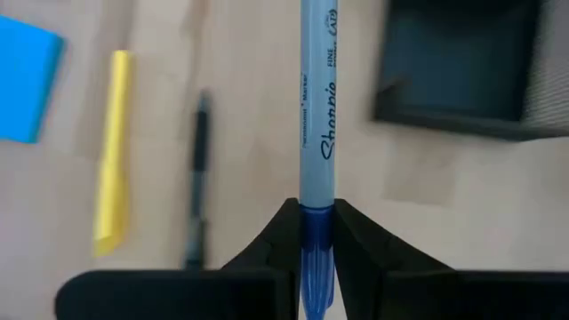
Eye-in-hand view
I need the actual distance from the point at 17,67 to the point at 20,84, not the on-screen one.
11 mm
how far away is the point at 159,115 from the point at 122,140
30 mm
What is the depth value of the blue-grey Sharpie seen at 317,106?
94 mm
